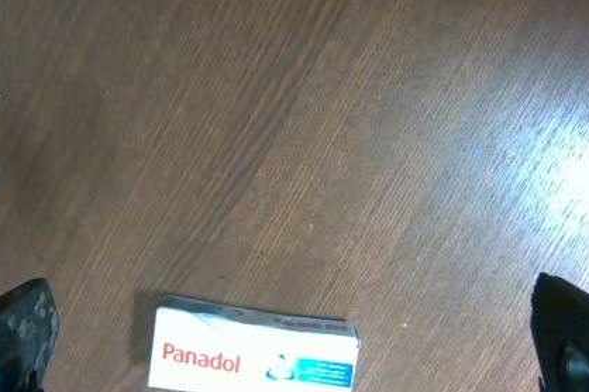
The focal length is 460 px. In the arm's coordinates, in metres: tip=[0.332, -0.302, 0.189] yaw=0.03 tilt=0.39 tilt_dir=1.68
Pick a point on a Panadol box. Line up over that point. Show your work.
Panadol box: at (226, 348)
Where the gripper would land: (287, 181)
Error right in the picture ≈ -0.035 m
Error up in the picture ≈ -0.095 m
Picture right, in the arm's axes = (cos(yaw), sin(yaw)) = (cos(0.03), sin(0.03)) = (1.000, 0.030)
Picture up, in the arm's axes = (-sin(yaw), cos(yaw)) = (-0.030, 1.000)
Move = error right × picture right + error up × picture up = -0.035 × (1.000, 0.030) + (-0.095) × (-0.030, 1.000) = (-0.032, -0.096) m
New position = tip + move = (0.332, -0.302) + (-0.032, -0.096) = (0.300, -0.398) m
Distance to move = √((-0.032)² + (-0.096)²) = 0.101 m
Already lined up (within 0.02 m)? 0.101 ≥ 0.02, so no
